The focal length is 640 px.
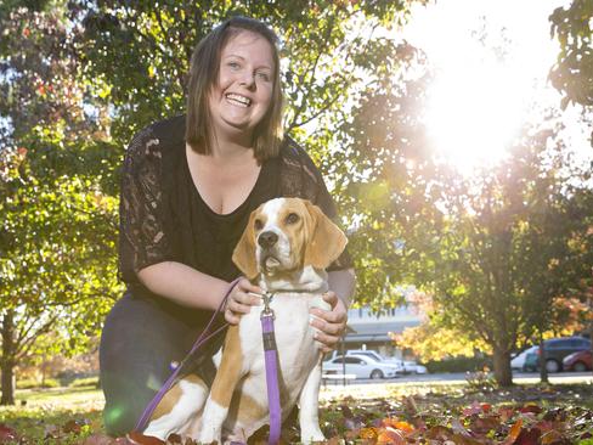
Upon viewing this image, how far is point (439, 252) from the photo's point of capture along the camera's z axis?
39.3 ft

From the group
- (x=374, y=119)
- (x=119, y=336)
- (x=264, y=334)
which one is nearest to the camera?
(x=264, y=334)

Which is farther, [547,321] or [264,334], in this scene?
[547,321]

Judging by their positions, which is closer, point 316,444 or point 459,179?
point 316,444

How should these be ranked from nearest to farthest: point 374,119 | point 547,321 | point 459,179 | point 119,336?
1. point 119,336
2. point 374,119
3. point 459,179
4. point 547,321

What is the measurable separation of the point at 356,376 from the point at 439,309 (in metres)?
23.1

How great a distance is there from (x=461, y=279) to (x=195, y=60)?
14.2 metres

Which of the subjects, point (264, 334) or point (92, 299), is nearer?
point (264, 334)

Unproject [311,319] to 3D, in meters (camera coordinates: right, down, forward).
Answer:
(0.06, 0.40, 2.68)

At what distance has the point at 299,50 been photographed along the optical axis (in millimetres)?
9547

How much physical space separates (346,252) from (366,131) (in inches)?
199

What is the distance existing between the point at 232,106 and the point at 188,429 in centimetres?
149

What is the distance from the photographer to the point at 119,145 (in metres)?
9.25

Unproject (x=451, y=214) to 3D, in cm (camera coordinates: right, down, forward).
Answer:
(311, -16, 1293)

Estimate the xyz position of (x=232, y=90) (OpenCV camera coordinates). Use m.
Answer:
(-0.30, -0.63, 3.06)

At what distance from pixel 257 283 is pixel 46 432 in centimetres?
296

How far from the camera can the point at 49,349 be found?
1897 centimetres

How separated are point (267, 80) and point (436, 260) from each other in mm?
10493

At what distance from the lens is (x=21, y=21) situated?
590 inches

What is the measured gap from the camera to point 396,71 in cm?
957

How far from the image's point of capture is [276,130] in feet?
11.0

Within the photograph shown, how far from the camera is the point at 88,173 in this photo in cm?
870

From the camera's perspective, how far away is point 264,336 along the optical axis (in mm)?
2586
